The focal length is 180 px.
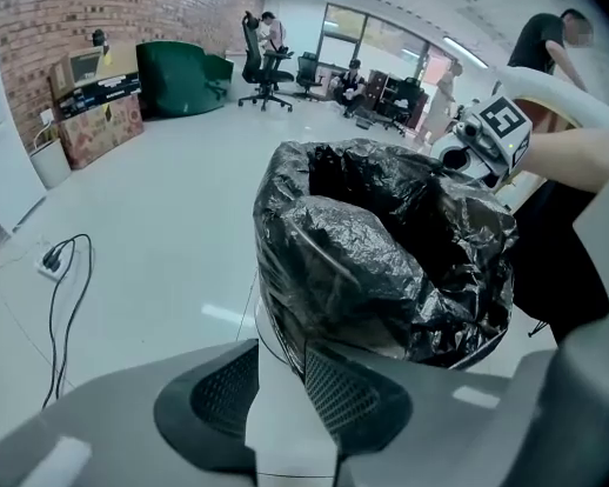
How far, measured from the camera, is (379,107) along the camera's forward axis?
3231 millimetres

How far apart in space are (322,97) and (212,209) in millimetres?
4739

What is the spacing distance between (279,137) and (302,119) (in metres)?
0.88

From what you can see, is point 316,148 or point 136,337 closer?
point 316,148

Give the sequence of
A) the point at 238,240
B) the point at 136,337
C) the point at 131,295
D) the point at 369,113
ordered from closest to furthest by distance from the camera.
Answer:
the point at 136,337
the point at 131,295
the point at 238,240
the point at 369,113

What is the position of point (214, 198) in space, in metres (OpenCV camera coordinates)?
(-0.310, -0.164, 0.563)

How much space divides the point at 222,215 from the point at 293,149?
17.39 inches

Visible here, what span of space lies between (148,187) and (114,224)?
0.699ft

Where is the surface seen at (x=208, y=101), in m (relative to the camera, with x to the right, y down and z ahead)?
(-0.906, -1.462, 1.373)

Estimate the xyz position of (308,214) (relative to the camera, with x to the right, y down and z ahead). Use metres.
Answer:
(0.003, -0.018, 0.111)

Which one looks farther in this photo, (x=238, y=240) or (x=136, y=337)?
(x=238, y=240)

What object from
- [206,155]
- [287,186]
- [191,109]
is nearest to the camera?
[287,186]

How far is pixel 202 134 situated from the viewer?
38.28 inches

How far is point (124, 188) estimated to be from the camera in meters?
0.49

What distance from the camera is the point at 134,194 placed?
482mm

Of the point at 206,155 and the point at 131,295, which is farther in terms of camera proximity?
the point at 206,155

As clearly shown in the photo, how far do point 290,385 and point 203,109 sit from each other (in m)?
2.18

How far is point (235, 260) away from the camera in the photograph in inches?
16.68

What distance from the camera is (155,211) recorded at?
0.46 meters

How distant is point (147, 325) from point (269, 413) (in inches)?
11.77

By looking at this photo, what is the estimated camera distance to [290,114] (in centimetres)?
184.5

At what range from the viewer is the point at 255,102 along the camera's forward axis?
2.04m

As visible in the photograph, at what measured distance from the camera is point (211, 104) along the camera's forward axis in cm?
142.1
